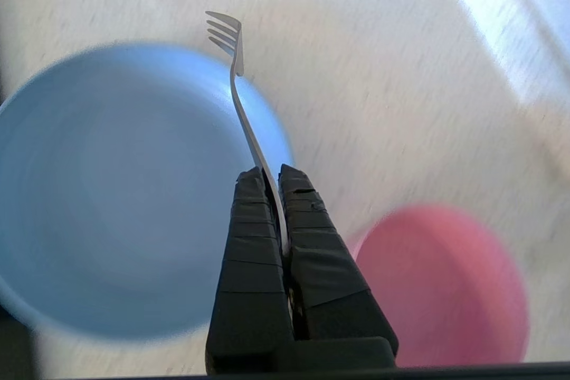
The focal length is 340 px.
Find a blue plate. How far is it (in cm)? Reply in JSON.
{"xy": [93, 200], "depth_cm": 23.2}
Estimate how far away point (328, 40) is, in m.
0.309
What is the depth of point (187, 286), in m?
0.221
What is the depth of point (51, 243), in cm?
21.6
